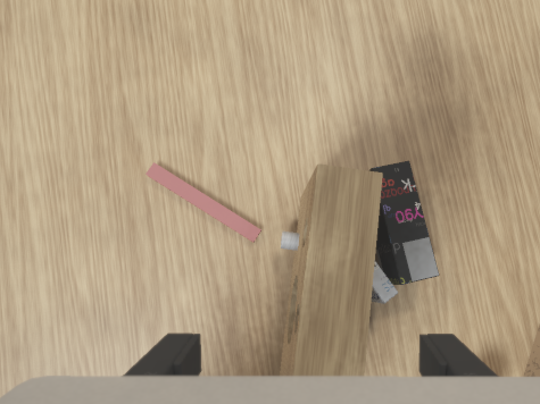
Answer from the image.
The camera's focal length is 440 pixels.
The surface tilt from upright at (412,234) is 90 degrees.
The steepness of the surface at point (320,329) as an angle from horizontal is 0 degrees.
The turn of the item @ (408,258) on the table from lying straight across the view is 78 degrees.
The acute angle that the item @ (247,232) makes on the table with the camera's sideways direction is 33 degrees.
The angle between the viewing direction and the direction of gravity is 10 degrees.
